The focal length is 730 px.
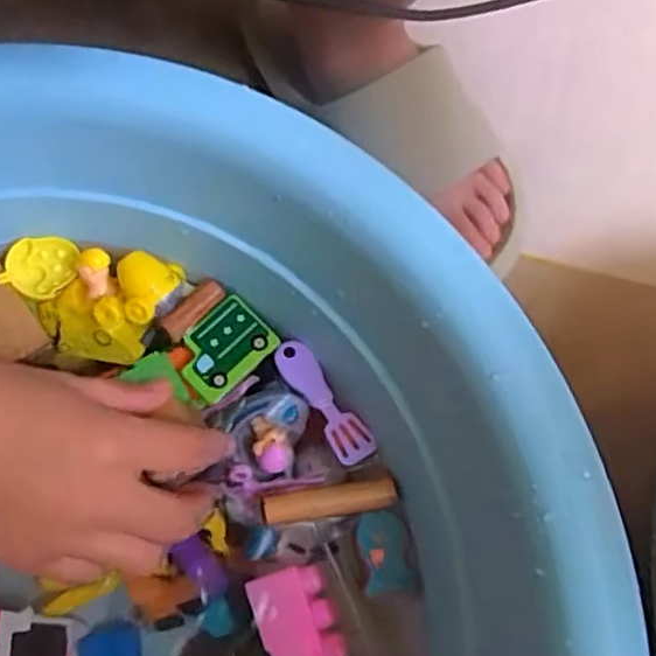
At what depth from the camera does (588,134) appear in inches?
21.35

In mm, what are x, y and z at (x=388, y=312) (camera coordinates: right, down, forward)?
(22, -6, 308)

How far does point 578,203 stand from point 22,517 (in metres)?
0.422

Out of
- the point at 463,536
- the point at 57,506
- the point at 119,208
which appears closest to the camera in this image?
the point at 57,506

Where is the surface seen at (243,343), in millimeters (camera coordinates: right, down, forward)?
(-44, 9, 362)

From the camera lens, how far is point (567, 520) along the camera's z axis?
257 millimetres

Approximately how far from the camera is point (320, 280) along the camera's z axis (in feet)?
1.078

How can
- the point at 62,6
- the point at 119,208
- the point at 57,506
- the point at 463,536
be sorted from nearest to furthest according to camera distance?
the point at 57,506, the point at 463,536, the point at 119,208, the point at 62,6

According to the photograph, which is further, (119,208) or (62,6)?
(62,6)

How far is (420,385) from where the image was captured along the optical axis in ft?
1.017

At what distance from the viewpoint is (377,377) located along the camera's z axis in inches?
13.06

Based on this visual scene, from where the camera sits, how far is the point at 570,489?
0.853 feet

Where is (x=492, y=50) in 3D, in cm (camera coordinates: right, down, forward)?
(11.3, -19.7, 55.5)

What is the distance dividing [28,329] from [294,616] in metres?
0.187

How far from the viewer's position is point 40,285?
14.50 inches

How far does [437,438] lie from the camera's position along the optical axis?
30.8 centimetres

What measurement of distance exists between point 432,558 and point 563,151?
333 millimetres

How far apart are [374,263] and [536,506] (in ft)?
0.356

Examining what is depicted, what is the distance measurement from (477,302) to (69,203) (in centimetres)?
20.4

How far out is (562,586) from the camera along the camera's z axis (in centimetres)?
25.2

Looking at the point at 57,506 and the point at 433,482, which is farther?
the point at 433,482

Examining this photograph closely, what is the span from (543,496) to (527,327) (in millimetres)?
60
